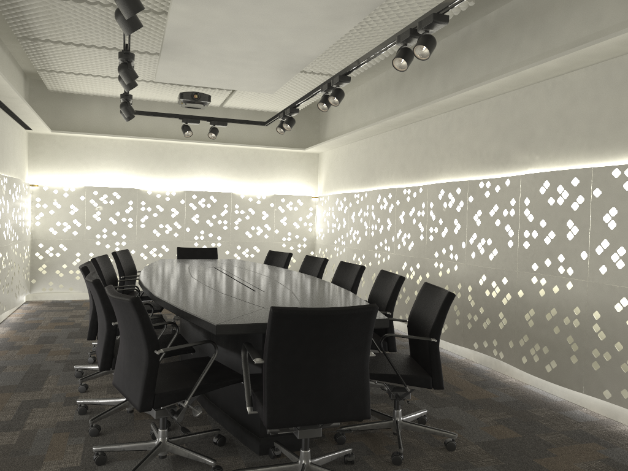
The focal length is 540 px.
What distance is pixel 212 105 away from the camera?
6.90m

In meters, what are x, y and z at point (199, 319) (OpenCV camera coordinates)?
(-0.46, 0.34, 2.21)

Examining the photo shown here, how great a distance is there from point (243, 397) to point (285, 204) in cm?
502

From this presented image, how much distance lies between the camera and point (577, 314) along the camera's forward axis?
3277 millimetres

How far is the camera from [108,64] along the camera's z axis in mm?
5181

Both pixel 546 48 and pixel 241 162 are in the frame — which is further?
pixel 241 162

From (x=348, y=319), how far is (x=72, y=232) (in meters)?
5.54

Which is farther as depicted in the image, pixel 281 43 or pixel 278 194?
pixel 278 194

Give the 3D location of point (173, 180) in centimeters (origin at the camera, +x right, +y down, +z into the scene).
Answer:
(-183, -72, 710)

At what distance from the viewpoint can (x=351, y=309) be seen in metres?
1.97

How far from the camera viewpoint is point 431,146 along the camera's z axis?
4883 mm

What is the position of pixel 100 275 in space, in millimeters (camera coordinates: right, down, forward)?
(-1524, 282, 3878)

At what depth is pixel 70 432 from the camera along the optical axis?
2.65 m

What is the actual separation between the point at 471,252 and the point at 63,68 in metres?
4.25

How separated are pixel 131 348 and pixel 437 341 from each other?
1.32 meters

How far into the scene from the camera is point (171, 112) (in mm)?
7066

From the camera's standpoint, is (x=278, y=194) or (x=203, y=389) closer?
(x=203, y=389)

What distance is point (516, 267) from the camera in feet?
12.1

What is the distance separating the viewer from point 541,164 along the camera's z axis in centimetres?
359

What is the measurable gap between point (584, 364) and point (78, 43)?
4.53 m

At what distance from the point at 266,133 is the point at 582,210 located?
16.5 feet

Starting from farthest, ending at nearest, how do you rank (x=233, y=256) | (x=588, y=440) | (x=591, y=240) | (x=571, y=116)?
(x=233, y=256), (x=571, y=116), (x=591, y=240), (x=588, y=440)

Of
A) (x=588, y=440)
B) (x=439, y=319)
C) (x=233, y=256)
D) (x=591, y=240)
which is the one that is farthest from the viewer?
(x=233, y=256)
